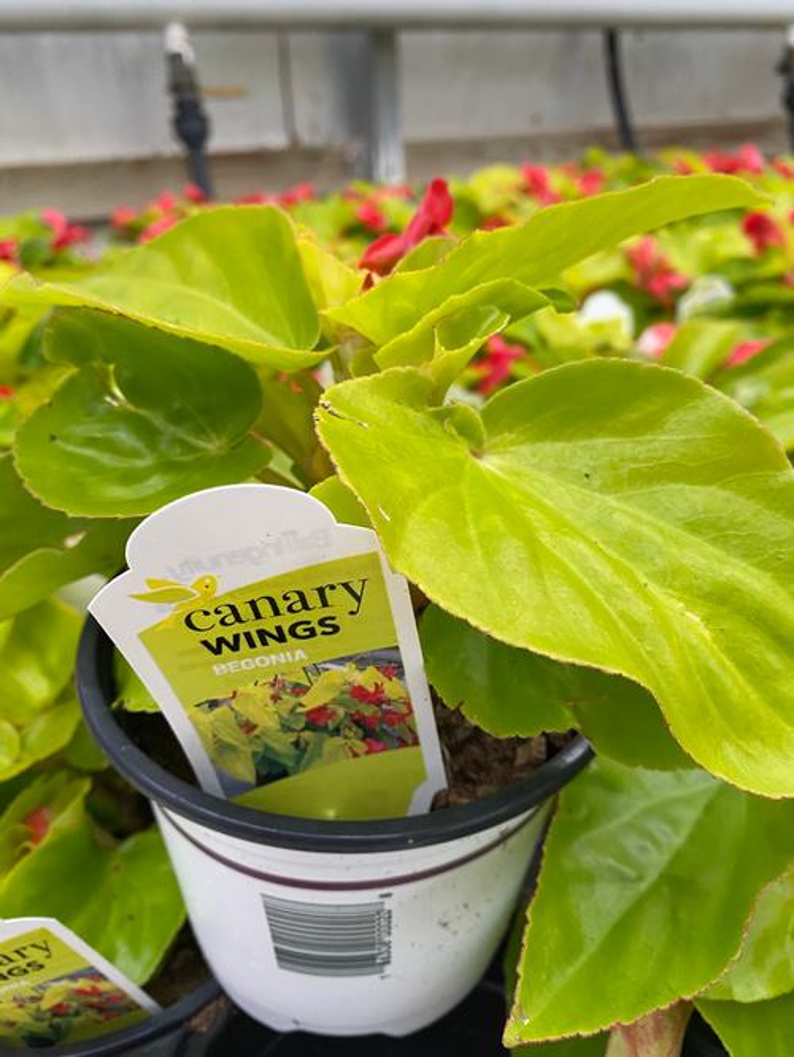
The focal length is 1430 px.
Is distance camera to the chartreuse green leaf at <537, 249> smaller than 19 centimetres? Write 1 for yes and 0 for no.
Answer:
0
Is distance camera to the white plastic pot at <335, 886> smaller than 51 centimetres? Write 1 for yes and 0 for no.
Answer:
1
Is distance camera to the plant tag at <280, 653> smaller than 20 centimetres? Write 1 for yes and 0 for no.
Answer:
0
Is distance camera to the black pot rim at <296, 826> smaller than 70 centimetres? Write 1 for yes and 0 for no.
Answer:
1
